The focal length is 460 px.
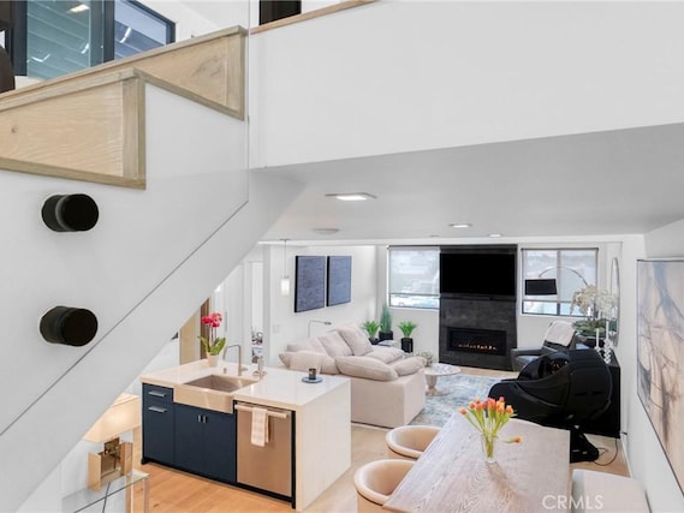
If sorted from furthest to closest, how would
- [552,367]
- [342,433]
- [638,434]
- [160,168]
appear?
[552,367] → [342,433] → [638,434] → [160,168]

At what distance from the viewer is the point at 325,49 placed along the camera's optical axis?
3.36ft

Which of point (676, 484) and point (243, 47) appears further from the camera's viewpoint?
point (676, 484)

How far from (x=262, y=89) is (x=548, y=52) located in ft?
2.07

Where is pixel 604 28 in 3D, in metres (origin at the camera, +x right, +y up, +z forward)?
(0.44, 0.38, 0.78)

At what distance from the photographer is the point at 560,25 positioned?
0.81 metres

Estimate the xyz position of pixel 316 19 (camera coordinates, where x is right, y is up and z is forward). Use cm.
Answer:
(-6, 53, 103)

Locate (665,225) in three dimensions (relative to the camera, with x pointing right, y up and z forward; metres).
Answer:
(1.81, 0.17, 2.62)

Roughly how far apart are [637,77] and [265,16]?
0.96 m

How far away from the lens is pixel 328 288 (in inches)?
325

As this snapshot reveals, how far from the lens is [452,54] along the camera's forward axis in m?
0.90

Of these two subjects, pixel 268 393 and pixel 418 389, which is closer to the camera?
pixel 268 393

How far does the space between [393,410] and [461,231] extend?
9.31ft

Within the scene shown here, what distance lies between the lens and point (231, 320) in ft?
26.0

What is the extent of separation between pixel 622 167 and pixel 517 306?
8.36m

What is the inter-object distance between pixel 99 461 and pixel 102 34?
285cm

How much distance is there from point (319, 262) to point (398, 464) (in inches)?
193

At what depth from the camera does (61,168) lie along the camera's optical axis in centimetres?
72

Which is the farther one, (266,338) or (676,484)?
(266,338)

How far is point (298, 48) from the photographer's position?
3.47 feet

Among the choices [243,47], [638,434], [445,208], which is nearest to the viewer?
[243,47]

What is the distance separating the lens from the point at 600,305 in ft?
18.9

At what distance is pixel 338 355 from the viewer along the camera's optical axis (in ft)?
23.2
